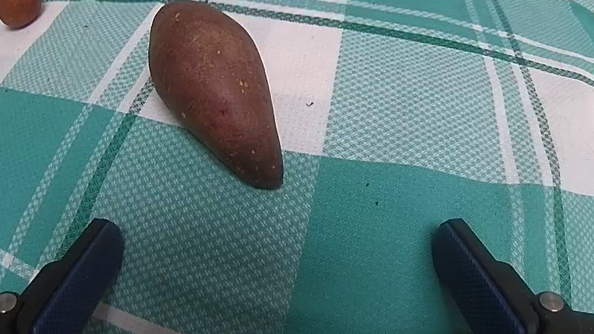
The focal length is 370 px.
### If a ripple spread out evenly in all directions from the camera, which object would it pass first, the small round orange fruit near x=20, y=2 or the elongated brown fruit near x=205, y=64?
the elongated brown fruit

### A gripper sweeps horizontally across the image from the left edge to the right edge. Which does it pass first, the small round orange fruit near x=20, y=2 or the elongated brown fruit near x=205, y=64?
the small round orange fruit

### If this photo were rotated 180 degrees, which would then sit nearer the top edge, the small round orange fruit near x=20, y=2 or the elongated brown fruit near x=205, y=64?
the elongated brown fruit

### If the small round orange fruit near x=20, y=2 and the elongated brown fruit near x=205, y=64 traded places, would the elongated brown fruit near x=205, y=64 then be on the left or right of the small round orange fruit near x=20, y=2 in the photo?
left

